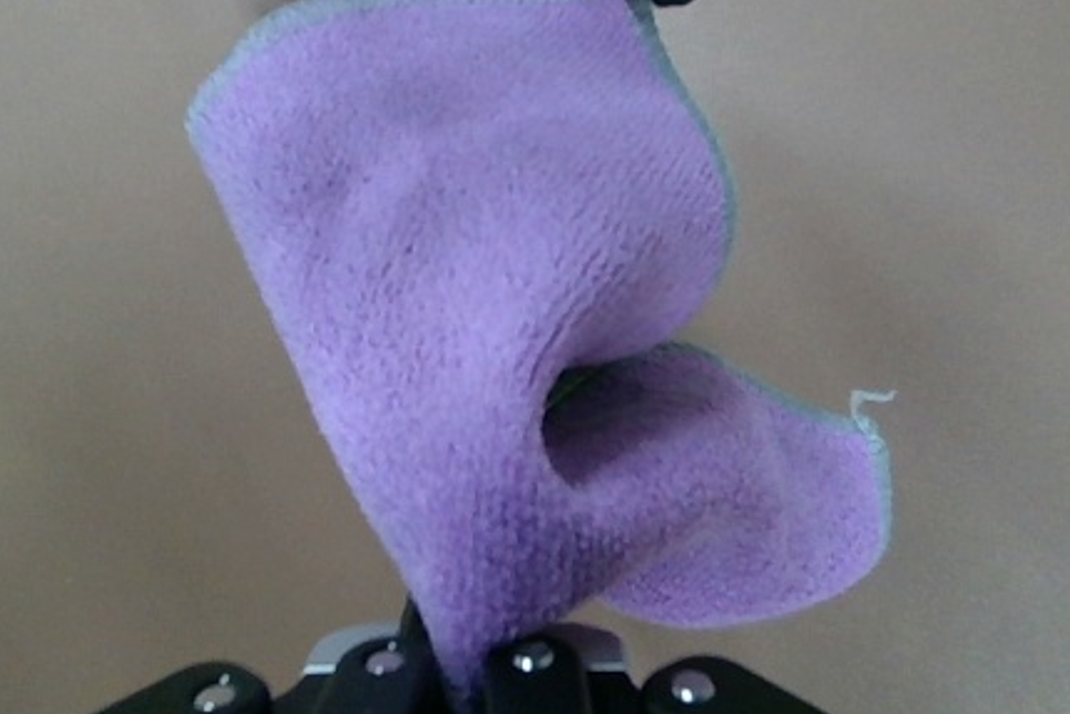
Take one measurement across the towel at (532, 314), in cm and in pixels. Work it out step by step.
True span ~ 7.7 cm
Opposite edges: (320, 422), (730, 214)
Span in the image = sqrt((730 - 320)**2 + (422 - 214)**2) = 460 px
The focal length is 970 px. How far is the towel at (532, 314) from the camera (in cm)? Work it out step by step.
Depth = focal length * true span / span in the image = 970 * 7.7 / 460 = 16.2 cm
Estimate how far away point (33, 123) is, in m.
0.587
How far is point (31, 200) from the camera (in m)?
0.570
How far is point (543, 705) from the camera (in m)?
0.106
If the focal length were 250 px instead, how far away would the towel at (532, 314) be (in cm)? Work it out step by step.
Depth = focal length * true span / span in the image = 250 * 7.7 / 460 = 4.2 cm
